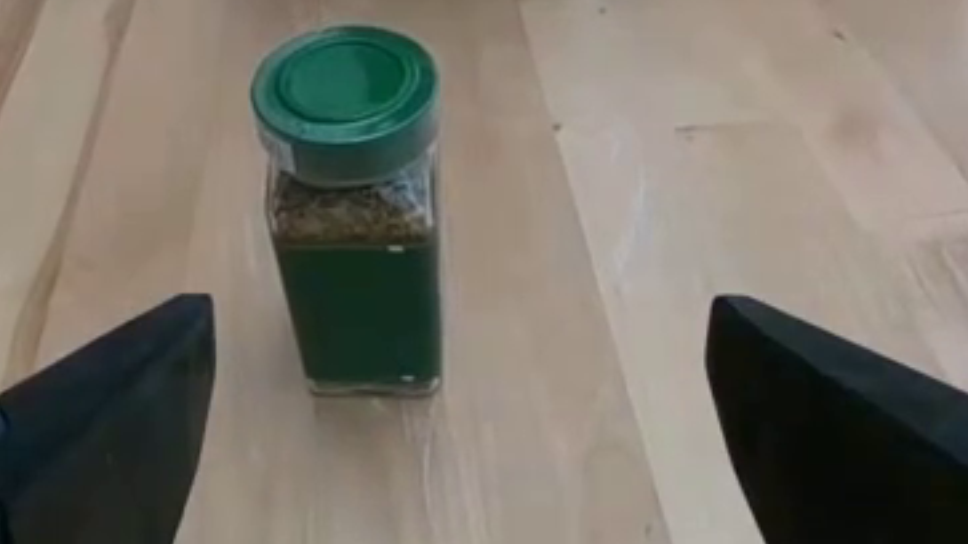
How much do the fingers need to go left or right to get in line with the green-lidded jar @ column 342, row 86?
left: 1.9cm
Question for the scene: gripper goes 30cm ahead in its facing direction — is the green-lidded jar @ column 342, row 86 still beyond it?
no
